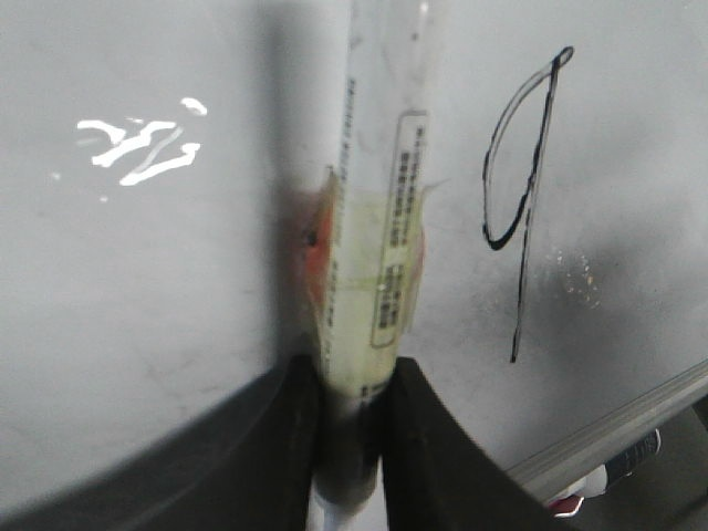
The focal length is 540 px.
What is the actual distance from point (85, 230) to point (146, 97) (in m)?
0.024

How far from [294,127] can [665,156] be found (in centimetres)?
16.1

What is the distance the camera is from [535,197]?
0.542 feet

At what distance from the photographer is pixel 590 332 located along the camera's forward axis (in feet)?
0.685

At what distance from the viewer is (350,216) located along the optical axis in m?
0.095

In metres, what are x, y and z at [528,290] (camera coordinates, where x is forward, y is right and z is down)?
(0.176, 0.056, 0.015)

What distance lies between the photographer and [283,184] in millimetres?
111

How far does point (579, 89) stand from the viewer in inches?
6.43

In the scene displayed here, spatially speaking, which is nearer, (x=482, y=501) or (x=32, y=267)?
(x=482, y=501)

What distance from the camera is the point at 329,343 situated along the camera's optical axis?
10.4 cm

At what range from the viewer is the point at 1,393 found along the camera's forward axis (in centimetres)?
9.2

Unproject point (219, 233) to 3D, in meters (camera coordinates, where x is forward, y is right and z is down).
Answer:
(0.106, -0.026, -0.002)

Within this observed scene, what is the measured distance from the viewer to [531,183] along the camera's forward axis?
0.162 m

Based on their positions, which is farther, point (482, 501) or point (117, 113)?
point (117, 113)

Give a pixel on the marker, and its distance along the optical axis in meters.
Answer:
[382, 199], 0.092 meters

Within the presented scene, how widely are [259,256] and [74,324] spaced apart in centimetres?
3.5

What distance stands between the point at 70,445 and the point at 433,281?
0.298ft

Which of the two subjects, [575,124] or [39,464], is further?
[575,124]
